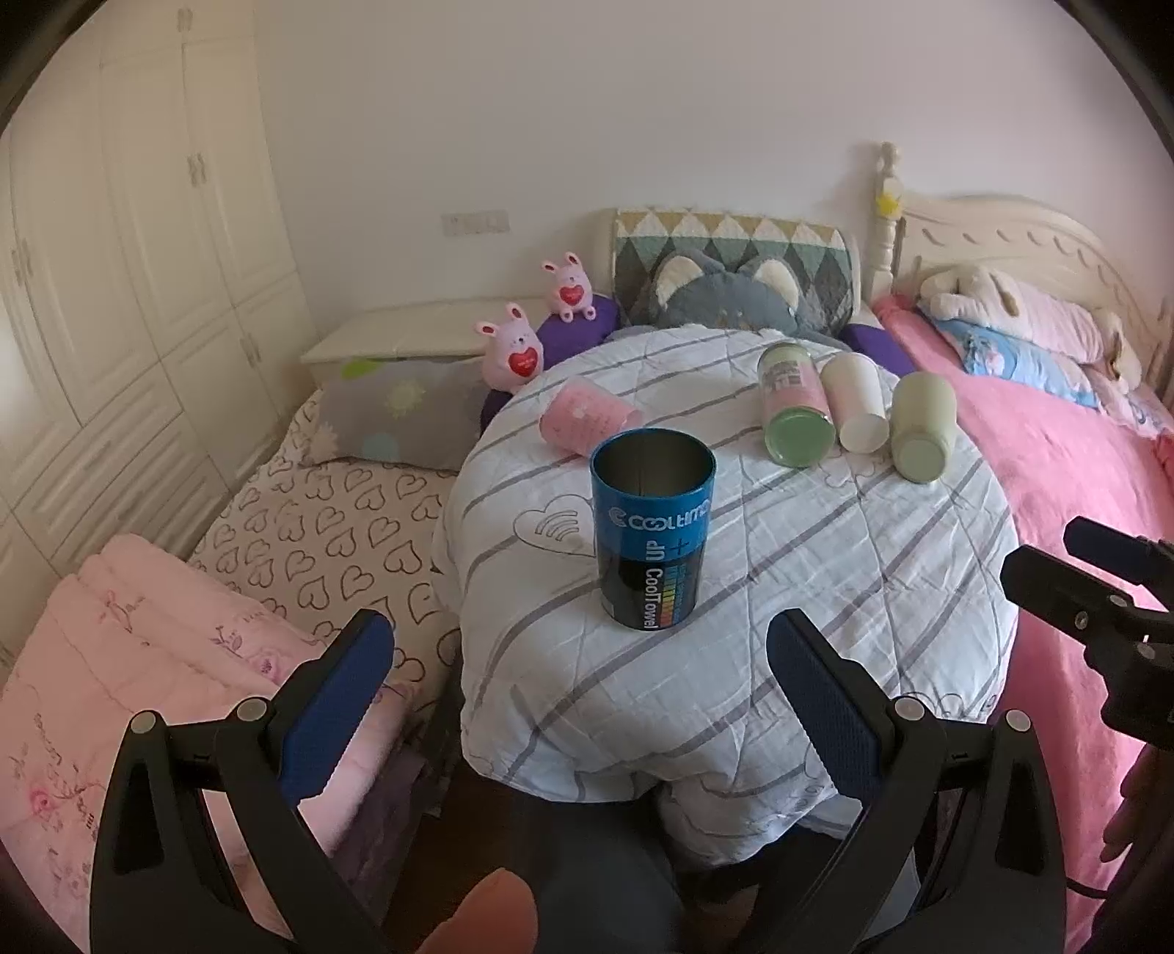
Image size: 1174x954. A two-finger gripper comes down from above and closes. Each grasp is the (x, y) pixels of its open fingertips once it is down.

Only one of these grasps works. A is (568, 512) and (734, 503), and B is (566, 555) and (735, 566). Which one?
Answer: A

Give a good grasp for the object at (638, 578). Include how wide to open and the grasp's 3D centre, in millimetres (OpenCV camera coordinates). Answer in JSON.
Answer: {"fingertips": [[575, 503], [729, 508]], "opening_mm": 84, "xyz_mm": [39, 12, 239]}

